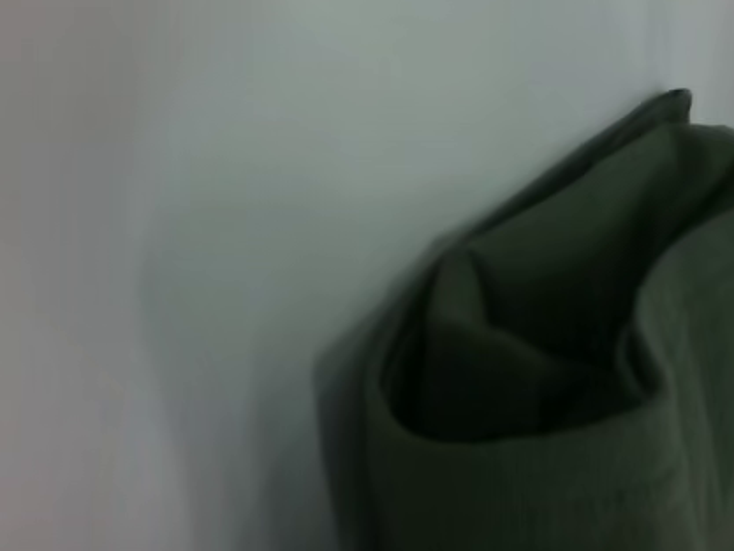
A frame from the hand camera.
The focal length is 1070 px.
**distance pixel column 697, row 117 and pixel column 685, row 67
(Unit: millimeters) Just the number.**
27

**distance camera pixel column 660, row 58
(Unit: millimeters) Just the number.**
368

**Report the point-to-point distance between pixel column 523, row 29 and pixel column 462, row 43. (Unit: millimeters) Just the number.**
33

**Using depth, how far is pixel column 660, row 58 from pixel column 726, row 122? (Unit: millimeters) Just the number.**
112

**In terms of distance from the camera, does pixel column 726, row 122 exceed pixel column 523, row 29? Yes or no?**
yes

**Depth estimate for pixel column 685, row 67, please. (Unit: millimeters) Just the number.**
398

